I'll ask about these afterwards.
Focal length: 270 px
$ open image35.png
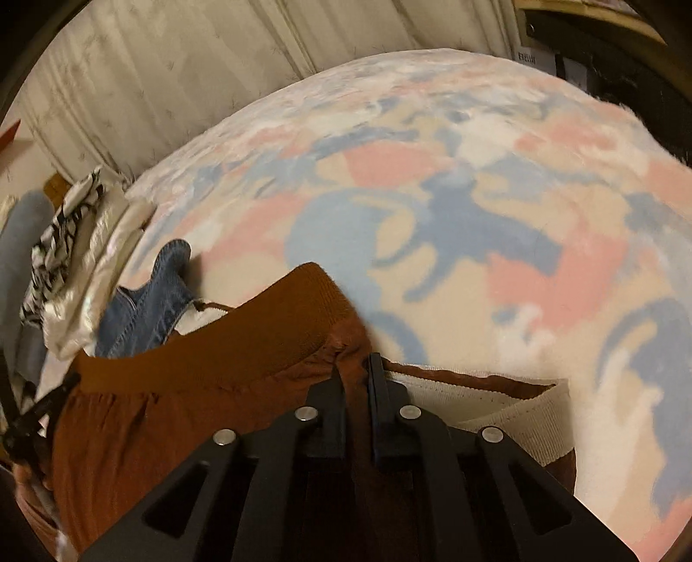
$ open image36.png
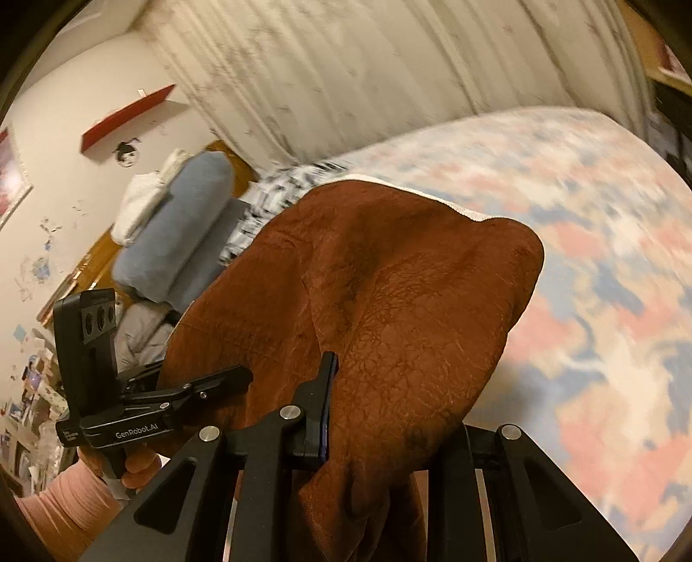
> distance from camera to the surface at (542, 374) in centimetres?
27.6
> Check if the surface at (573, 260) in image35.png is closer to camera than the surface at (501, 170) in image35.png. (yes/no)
yes
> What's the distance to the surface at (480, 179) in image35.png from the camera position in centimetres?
20.6
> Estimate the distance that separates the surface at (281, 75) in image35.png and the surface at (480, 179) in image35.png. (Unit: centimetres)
126.0
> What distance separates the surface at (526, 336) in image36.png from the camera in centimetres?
31.9
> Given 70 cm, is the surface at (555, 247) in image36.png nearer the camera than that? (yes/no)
yes
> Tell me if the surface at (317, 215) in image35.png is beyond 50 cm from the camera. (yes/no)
no
